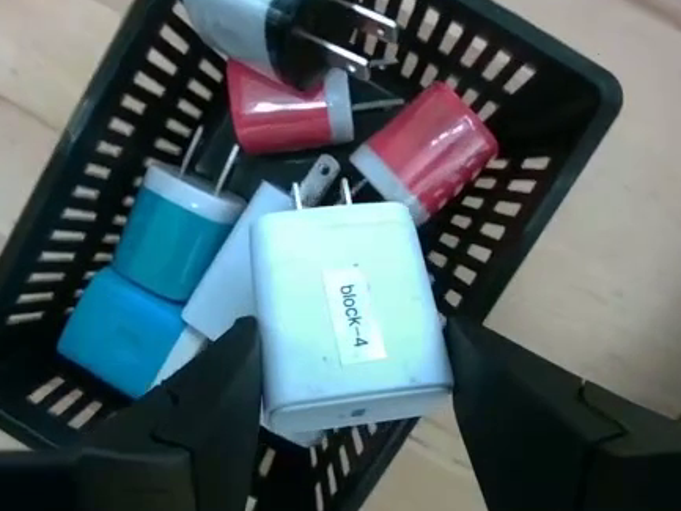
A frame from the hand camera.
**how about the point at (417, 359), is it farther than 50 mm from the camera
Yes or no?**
yes

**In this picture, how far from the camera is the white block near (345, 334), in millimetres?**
Close to 103 mm.

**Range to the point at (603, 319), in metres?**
It's about 0.180 m away.

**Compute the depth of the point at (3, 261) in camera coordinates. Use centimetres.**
Estimated at 12.8 cm.

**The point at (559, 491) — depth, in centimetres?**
Approximately 6.7 cm.

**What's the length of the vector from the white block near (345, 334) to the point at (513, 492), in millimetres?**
I get 41 mm.

